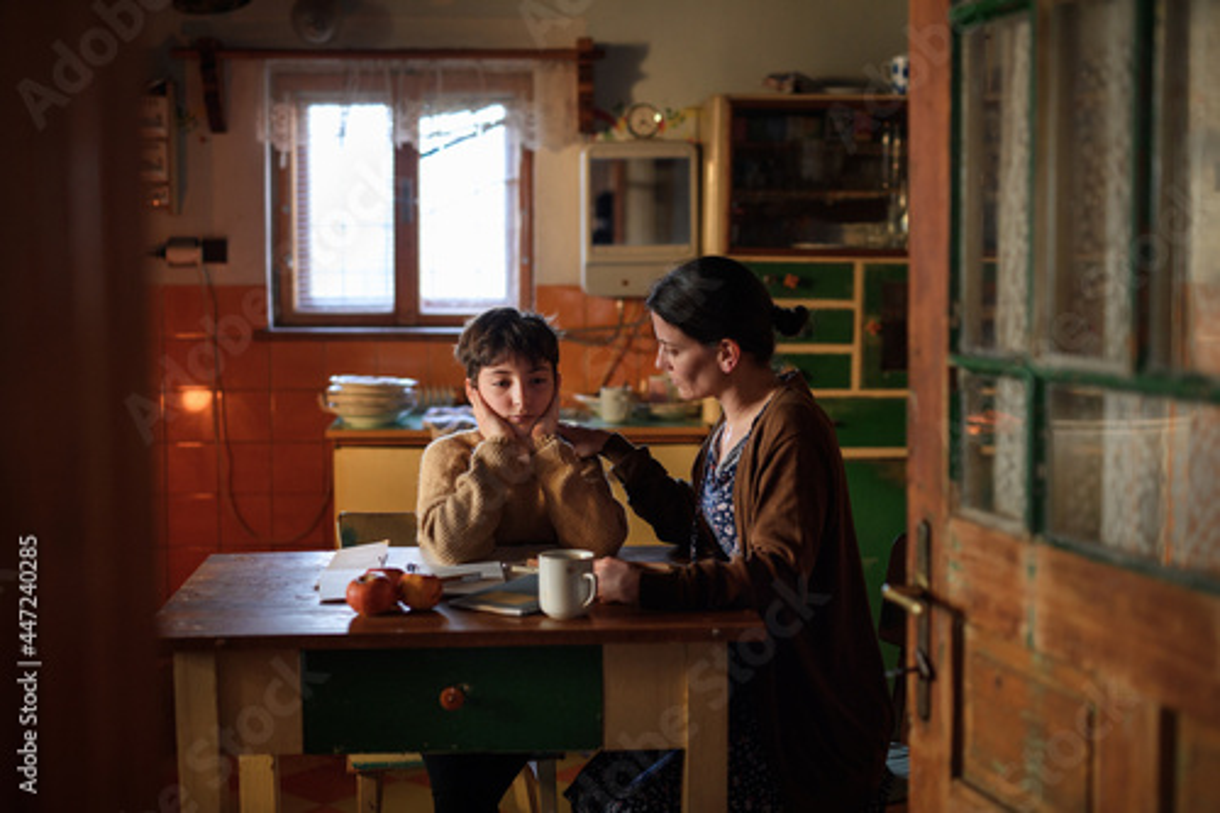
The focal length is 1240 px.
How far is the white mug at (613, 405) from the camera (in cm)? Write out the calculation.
Edges: (615, 386), (615, 425)
Actual size ≈ 13.0 cm
Apparent size = 425 − 386 = 39 px
Depth = focal length × actual size ÷ apparent size = 1240 × 13.0 ÷ 39 = 413.3 cm
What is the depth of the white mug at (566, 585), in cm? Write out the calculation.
Edges: (566, 549), (566, 620)
Actual size ≈ 10.6 cm
Apparent size = 620 − 549 = 71 px
Depth = focal length × actual size ÷ apparent size = 1240 × 10.6 ÷ 71 = 185.1 cm
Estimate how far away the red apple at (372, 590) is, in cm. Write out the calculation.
Edges: (345, 595), (398, 595)
Actual size ≈ 8.1 cm
Apparent size = 398 − 345 = 53 px
Depth = focal length × actual size ÷ apparent size = 1240 × 8.1 ÷ 53 = 189.5 cm
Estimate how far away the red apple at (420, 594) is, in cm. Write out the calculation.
Edges: (396, 591), (443, 591)
Actual size ≈ 7.1 cm
Apparent size = 443 − 396 = 47 px
Depth = focal length × actual size ÷ apparent size = 1240 × 7.1 ÷ 47 = 187.3 cm
